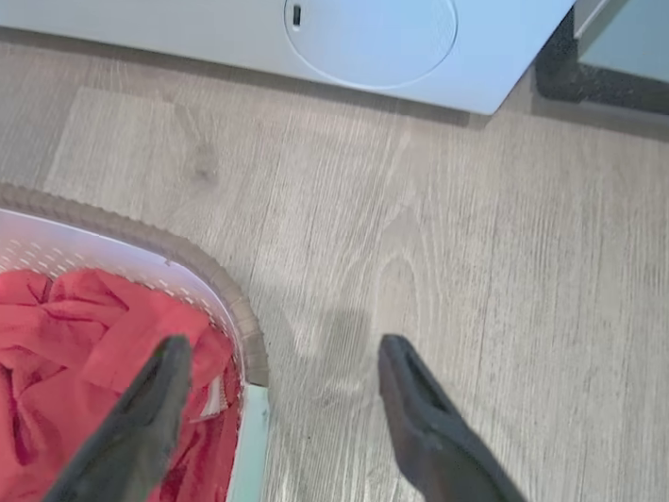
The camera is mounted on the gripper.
pixel (554,267) camera range = 15.4 inches.
estimated depth of pixel (584,163) = 16.5 inches.
measured distance pixel (584,163) to pixel (369,59) = 8.4 inches.
